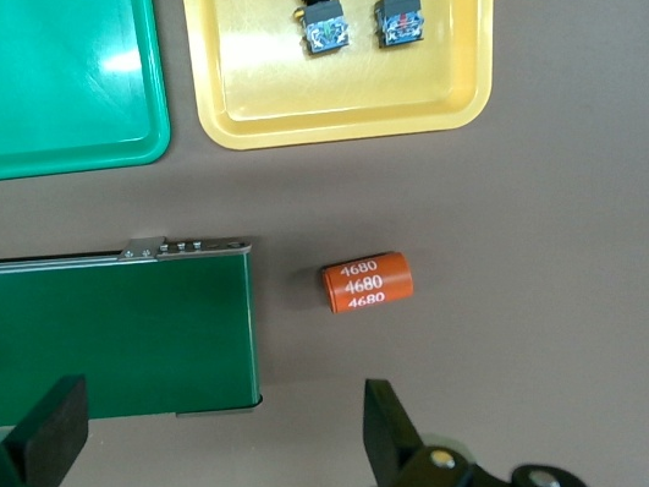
sideways move to the green tray located at (15, 60): left: 21.0 cm
pre-approach end effector alignment for the yellow tray located at (267, 94): right: 1.9 cm / up: 14.2 cm
Image vertical correction to aim the gripper at the green tray located at (15, 60): up
